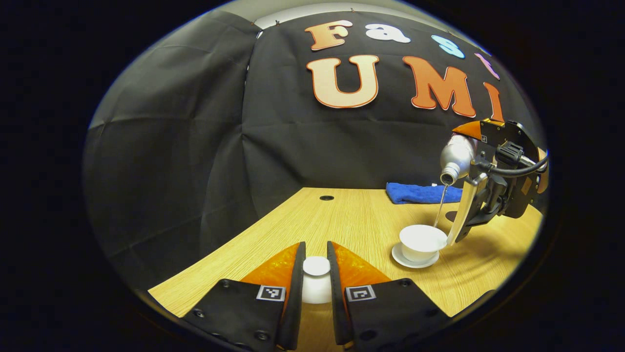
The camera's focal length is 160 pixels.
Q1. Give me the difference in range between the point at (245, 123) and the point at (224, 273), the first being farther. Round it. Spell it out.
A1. Forty-seven centimetres

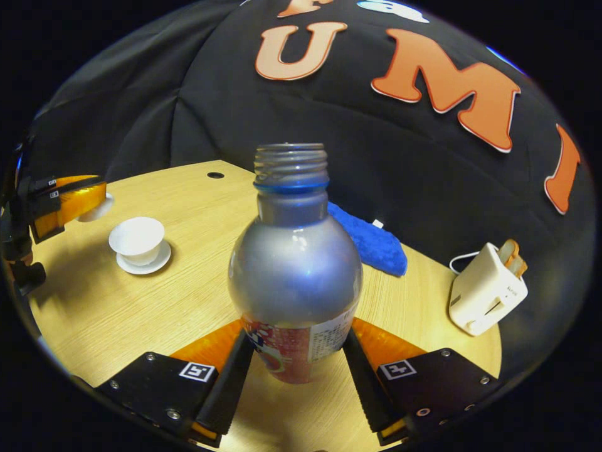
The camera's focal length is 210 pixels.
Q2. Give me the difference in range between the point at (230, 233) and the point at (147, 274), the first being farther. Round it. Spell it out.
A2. Fourteen centimetres

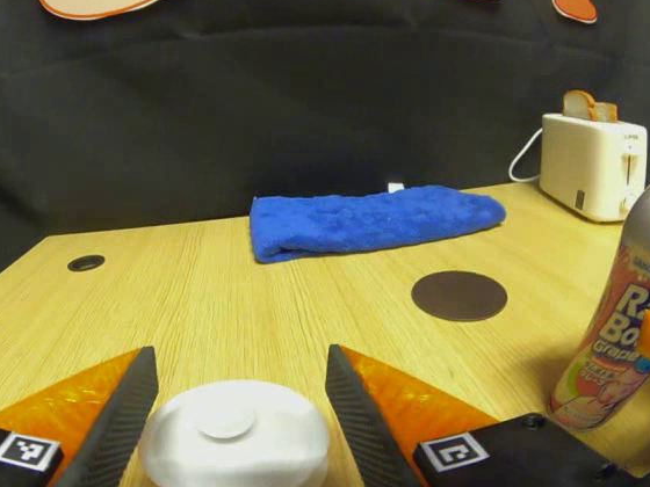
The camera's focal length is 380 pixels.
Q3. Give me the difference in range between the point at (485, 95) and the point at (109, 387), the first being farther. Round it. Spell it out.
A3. Forty-six centimetres

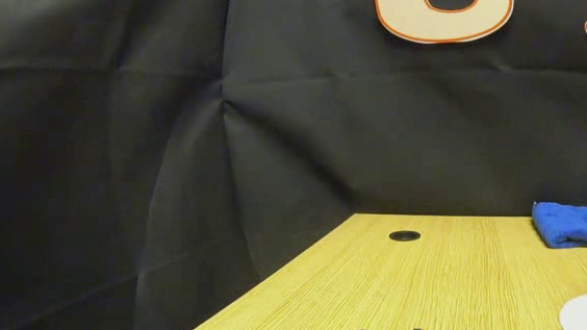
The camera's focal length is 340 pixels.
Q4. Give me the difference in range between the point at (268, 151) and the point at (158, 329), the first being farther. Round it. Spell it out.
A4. Twenty-two centimetres

